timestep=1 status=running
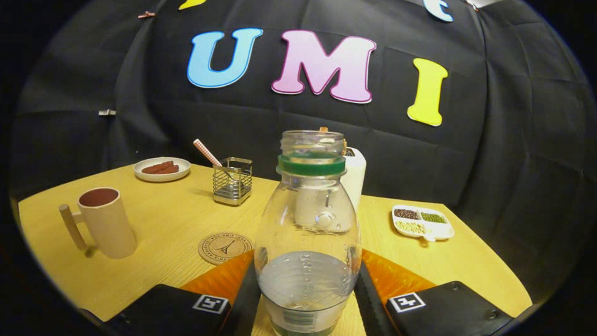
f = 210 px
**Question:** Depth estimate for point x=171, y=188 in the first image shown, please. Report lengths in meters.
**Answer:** ~0.488 meters

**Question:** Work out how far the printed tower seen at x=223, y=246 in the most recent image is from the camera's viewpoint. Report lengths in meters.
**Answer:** ~0.278 meters

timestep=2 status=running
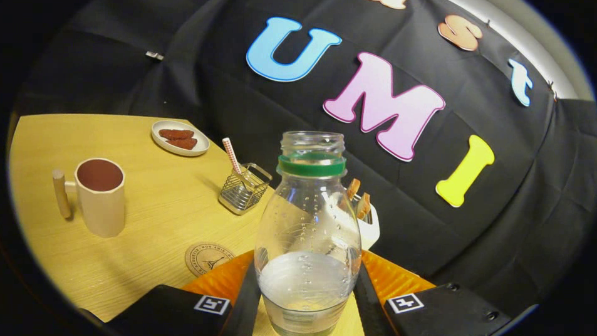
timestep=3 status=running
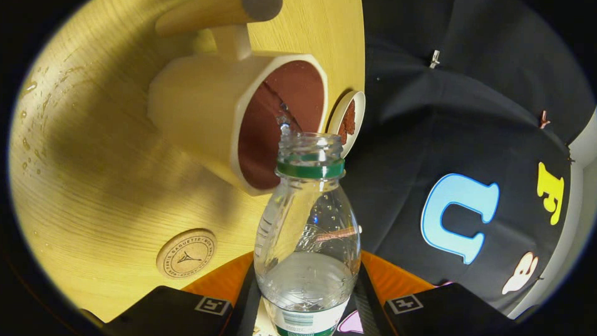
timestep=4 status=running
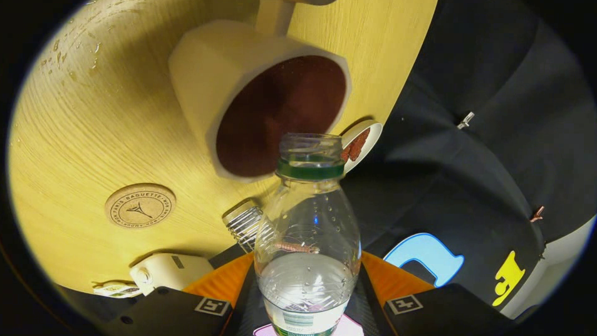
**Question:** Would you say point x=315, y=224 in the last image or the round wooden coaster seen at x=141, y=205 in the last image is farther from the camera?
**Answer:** the round wooden coaster seen at x=141, y=205 in the last image

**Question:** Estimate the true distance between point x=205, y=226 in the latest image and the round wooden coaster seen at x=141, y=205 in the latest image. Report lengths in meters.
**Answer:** ~0.193 meters

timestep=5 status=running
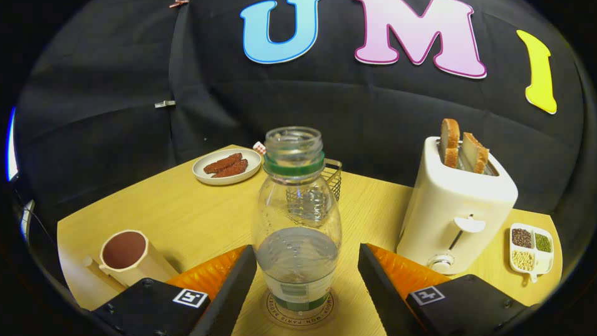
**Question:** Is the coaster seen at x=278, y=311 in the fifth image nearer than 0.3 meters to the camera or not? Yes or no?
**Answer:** yes

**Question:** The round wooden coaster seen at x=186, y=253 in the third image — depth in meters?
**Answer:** ~0.228 meters

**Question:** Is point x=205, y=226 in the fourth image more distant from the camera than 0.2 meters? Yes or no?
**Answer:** yes

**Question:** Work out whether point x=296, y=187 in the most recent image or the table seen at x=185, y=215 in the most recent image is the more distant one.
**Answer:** the table seen at x=185, y=215 in the most recent image

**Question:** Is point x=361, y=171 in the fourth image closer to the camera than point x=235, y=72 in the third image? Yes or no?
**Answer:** no

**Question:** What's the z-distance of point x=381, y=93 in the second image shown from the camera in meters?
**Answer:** ~0.573 meters

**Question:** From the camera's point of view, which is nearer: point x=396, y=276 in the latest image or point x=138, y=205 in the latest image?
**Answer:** point x=396, y=276 in the latest image

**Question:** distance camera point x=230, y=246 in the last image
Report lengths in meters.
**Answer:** ~0.291 meters

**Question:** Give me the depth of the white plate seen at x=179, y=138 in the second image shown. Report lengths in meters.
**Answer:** ~0.581 meters

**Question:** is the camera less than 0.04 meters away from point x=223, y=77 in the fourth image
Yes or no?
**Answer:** no

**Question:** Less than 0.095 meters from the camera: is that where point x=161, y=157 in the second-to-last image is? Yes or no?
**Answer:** no

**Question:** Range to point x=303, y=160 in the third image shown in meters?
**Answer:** ~0.093 meters

